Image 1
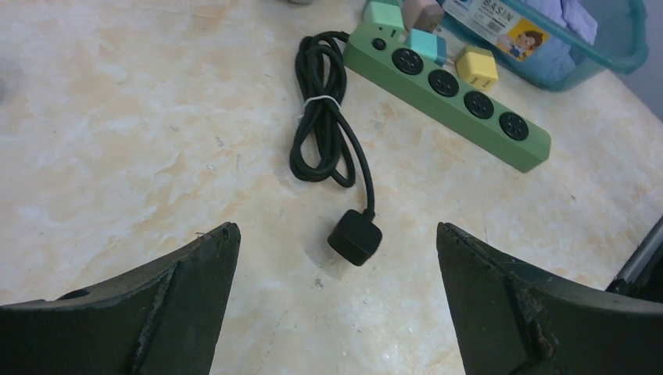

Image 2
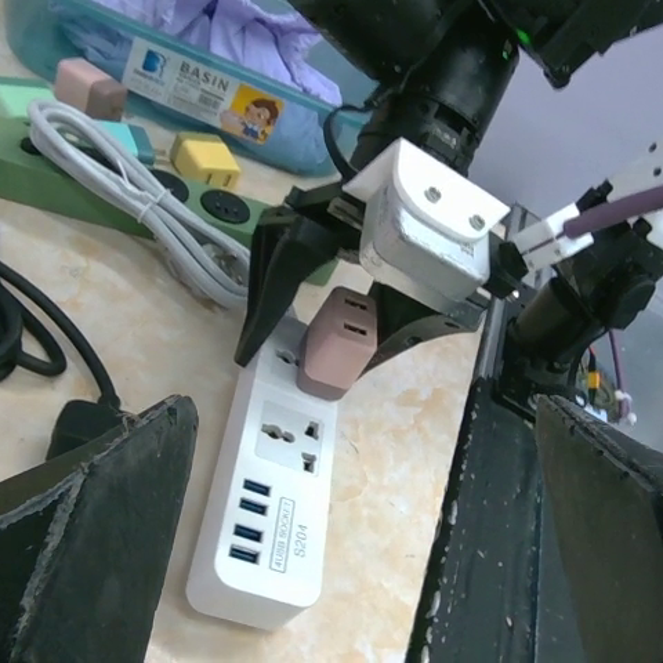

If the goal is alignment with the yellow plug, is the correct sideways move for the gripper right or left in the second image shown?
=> left
